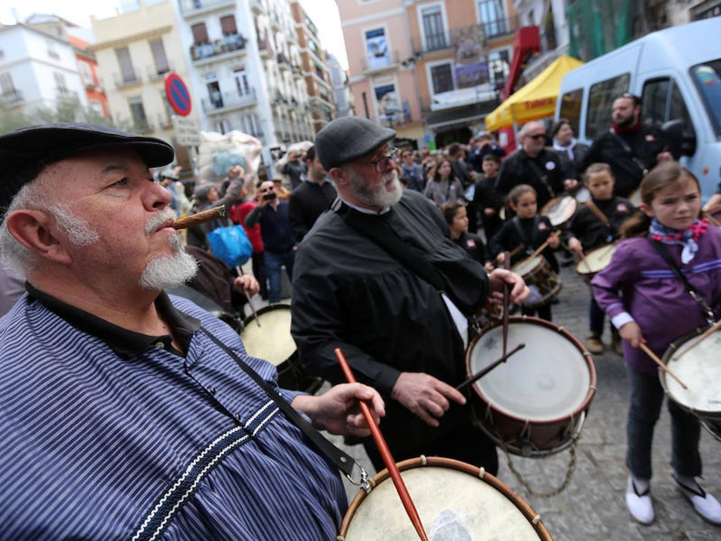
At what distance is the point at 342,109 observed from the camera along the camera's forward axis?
79.5 metres

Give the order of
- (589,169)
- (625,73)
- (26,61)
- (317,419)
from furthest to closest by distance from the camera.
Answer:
(26,61)
(625,73)
(589,169)
(317,419)

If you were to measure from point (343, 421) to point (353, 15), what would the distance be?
3669cm

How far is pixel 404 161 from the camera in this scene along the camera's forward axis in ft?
40.9

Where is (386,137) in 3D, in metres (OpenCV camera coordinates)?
(0.12, -0.61, 2.09)

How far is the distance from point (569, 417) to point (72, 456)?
5.64 feet

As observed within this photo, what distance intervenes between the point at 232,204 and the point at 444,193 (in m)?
3.69

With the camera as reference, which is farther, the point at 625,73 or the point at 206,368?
the point at 625,73

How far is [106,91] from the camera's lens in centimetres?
3758

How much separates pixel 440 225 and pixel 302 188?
3381 millimetres

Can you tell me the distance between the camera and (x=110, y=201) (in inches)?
43.5

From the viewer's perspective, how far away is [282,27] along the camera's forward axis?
4573 cm

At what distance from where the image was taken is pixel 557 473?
2.82m

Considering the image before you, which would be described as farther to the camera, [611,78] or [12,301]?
[611,78]

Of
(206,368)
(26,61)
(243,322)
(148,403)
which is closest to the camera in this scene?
(148,403)

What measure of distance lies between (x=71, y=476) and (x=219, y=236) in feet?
13.9

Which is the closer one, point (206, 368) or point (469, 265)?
point (206, 368)

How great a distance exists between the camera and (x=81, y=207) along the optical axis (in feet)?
3.47

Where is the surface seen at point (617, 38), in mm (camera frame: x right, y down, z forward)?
(5830, -5257, 10267)

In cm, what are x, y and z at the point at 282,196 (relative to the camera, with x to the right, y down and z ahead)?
(-152, -144, 886)

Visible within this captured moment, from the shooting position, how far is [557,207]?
16.1 ft

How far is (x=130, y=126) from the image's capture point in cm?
3412

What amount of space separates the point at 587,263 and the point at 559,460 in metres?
1.70
